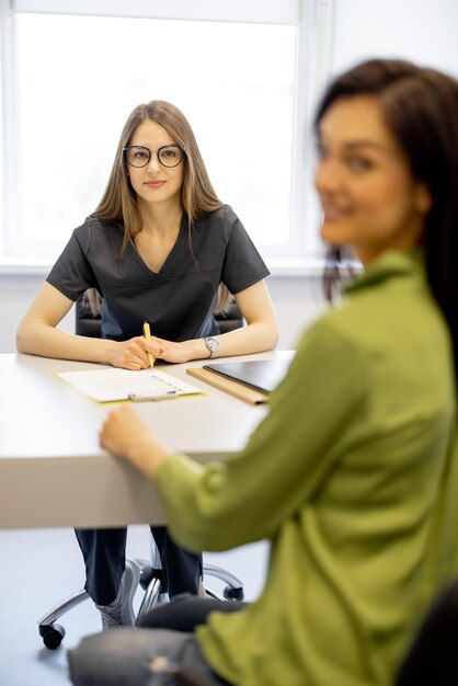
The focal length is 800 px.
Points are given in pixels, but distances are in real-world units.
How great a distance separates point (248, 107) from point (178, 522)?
2.98m

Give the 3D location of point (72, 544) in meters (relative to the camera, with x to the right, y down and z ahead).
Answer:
(-0.49, 0.64, 2.52)

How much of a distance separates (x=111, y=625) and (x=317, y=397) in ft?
4.24

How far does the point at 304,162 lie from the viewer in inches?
143

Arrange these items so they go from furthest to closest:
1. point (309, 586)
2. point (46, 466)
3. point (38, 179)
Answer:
point (38, 179) → point (46, 466) → point (309, 586)

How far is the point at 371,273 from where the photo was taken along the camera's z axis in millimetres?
756

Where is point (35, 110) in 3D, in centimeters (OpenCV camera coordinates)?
(-84, -101, 347)

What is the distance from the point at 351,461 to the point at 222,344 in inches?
42.7

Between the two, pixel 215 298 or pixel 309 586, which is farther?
pixel 215 298

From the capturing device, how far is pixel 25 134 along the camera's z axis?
3.49 meters

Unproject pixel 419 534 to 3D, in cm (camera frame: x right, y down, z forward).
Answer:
(18, 18, 76)

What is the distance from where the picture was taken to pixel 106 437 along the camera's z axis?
107 centimetres

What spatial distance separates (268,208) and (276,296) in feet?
1.50

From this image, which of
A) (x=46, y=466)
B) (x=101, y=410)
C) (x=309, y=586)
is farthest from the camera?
(x=101, y=410)

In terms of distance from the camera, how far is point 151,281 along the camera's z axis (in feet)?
6.60

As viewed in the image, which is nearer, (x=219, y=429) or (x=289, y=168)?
(x=219, y=429)

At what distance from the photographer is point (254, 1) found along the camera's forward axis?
11.2ft

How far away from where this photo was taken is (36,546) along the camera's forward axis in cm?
247

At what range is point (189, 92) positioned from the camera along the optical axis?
3.50m

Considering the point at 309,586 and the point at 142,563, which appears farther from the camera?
the point at 142,563

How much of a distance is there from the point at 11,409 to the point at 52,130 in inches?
97.2

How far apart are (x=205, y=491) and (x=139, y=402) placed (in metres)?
0.52

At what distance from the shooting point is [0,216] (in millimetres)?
3486
